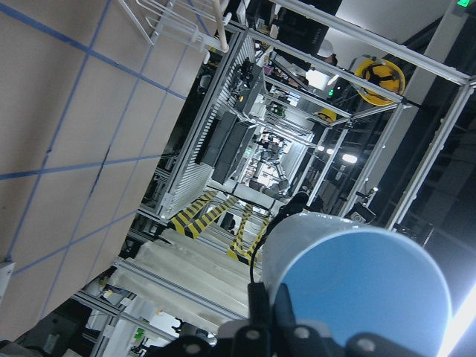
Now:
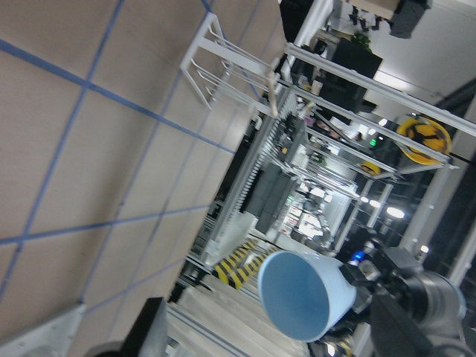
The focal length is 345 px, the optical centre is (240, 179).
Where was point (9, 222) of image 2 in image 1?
out of view
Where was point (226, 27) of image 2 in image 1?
out of view
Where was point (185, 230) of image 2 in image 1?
[134, 182]
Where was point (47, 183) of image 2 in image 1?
out of view
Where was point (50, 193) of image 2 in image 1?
out of view
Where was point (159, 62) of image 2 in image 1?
out of view
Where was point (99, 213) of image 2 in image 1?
[18, 161]
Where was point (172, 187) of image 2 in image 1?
[113, 132]
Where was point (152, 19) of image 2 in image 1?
out of view
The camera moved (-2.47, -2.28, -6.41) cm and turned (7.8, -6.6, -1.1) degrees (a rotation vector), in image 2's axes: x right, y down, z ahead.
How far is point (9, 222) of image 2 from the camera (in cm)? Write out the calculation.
Same point in image 1: out of view, so can't triangulate
Depth ≈ 46.9 cm
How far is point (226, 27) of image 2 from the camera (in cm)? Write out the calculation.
Same point in image 1: out of view, so can't triangulate
Depth ≈ 79.6 cm
